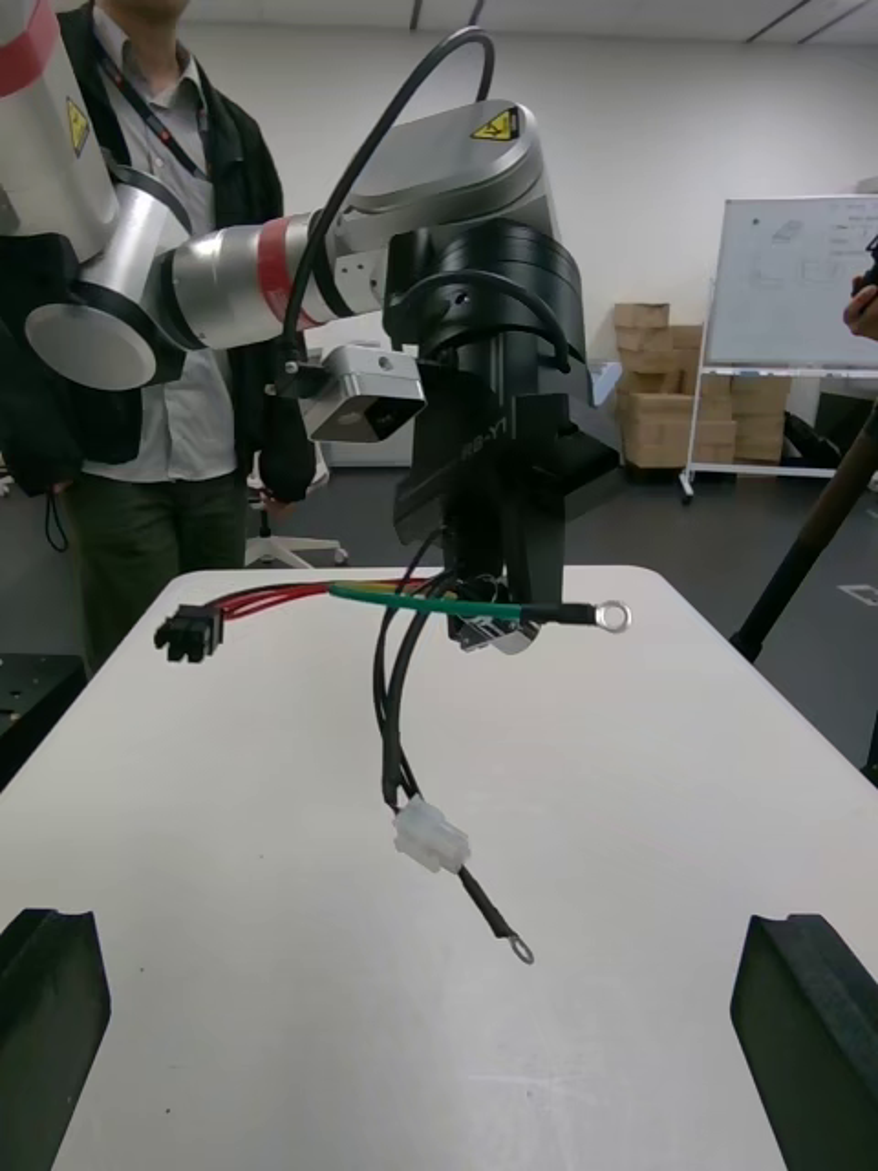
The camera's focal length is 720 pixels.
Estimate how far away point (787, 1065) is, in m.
0.085
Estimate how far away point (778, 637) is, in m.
2.650
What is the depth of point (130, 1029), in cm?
38.8
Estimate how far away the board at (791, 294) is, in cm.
395.6
